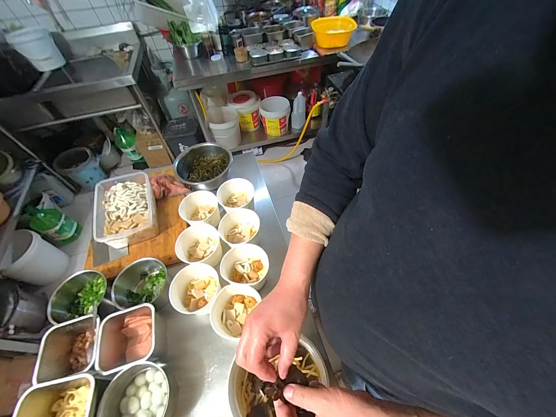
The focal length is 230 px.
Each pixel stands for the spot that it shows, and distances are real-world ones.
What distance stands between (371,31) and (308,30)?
438mm

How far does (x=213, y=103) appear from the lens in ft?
6.66

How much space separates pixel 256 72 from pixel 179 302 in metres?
1.45

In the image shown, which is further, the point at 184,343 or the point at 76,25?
the point at 76,25

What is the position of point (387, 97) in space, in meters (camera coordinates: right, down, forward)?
(0.112, -0.114, 0.240)

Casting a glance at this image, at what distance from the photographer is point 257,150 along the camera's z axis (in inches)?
86.77

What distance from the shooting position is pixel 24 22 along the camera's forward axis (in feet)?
4.85

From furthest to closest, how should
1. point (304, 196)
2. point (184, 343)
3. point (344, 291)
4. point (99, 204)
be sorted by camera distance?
point (99, 204), point (184, 343), point (304, 196), point (344, 291)

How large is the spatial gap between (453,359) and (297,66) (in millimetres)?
1800

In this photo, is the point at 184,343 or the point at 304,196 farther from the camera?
the point at 184,343

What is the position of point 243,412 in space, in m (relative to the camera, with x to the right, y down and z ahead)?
(-0.060, 0.349, 0.401)

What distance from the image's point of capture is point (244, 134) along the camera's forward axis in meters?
2.05

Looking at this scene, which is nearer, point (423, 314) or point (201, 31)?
point (423, 314)

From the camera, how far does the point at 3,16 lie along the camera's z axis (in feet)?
4.69

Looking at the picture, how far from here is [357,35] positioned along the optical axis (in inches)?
62.40

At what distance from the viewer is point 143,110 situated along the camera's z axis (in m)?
1.75

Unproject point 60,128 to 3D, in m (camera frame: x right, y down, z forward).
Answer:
(-1.691, -0.620, 1.827)

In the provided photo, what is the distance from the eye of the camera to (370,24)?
63.68 inches

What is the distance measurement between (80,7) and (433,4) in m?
2.25

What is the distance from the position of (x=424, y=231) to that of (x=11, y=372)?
1.79 metres

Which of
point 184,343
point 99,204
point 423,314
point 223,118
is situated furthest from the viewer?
point 223,118

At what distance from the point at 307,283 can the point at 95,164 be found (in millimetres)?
2261

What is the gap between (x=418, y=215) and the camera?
0.21 meters
